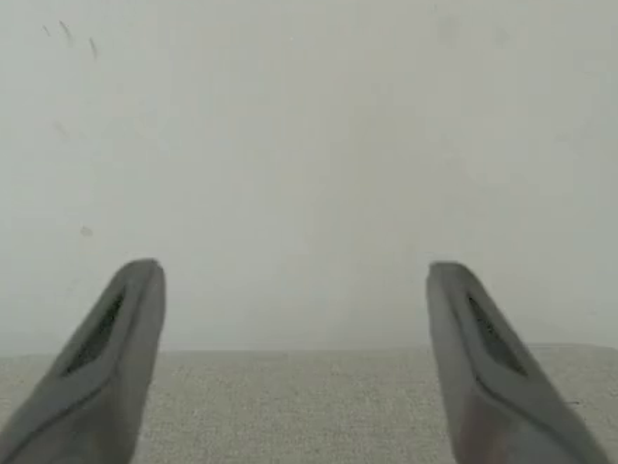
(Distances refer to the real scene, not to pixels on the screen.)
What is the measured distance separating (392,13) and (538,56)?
0.114 m

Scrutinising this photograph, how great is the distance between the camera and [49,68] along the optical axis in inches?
20.03

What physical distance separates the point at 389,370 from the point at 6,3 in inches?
14.71

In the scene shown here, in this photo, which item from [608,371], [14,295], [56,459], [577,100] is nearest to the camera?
[56,459]

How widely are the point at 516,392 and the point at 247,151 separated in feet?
1.534

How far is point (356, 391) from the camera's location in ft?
1.413

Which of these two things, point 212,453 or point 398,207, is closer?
point 212,453

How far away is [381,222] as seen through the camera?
1.854 feet

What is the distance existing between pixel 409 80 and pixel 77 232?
29.2 centimetres

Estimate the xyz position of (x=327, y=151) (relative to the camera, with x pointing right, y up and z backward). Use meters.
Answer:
(0.014, 0.063, -0.539)

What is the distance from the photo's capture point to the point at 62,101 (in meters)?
0.519

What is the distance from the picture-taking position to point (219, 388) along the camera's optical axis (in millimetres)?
432

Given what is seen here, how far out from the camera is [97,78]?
512mm

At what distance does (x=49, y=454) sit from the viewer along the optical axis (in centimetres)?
7.7

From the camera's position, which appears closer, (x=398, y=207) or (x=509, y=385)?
(x=509, y=385)

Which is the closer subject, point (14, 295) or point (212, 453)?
point (212, 453)

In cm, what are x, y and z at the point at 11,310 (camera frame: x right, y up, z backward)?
(-25.6, -6.7, -59.5)

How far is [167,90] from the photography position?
517 millimetres

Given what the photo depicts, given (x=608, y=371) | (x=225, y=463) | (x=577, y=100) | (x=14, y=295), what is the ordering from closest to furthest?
1. (x=225, y=463)
2. (x=608, y=371)
3. (x=577, y=100)
4. (x=14, y=295)

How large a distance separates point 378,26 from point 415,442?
0.288 metres

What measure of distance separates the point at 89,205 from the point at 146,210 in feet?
0.152

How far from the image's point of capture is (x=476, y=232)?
570 mm

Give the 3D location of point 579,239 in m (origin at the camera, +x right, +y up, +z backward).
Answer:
(0.221, -0.006, -0.573)
